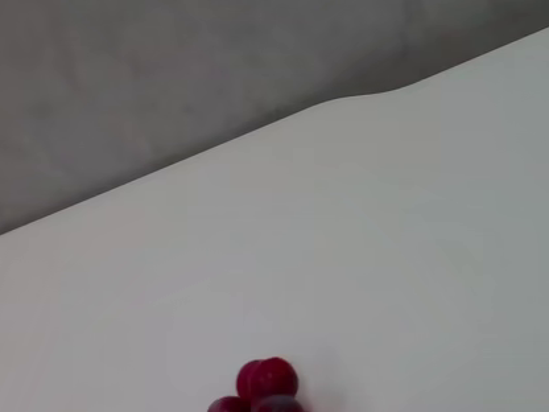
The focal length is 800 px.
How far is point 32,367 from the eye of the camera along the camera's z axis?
14.86 inches

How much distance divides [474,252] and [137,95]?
0.724 ft

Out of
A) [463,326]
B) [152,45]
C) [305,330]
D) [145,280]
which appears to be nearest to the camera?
[463,326]

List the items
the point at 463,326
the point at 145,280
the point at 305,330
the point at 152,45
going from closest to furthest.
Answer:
1. the point at 463,326
2. the point at 305,330
3. the point at 145,280
4. the point at 152,45

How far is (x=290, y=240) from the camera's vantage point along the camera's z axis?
37.6 cm

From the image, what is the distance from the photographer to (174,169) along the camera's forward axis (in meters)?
0.476

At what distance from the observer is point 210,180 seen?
45.0 cm

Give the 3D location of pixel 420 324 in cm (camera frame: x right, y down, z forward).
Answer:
(5.5, 4.4, 29.8)

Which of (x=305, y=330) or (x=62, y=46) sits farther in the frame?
(x=62, y=46)

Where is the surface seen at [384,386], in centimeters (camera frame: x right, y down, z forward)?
(3.9, 6.4, 28.1)

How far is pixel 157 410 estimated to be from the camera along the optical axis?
31.9cm

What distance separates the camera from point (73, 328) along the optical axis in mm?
390

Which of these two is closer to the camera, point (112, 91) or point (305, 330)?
point (305, 330)

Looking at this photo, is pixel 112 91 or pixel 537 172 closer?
pixel 537 172

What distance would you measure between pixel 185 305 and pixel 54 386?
0.066 m

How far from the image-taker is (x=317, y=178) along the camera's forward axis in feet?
1.339

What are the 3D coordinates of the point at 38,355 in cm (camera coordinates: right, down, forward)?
(-11.1, 7.1, 38.3)

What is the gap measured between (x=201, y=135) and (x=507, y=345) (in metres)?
0.249

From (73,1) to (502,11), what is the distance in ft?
0.745

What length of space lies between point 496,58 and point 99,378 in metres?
0.261

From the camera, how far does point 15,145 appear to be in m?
0.465

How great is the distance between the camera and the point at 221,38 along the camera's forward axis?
0.438m

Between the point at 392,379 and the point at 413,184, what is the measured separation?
0.117 m
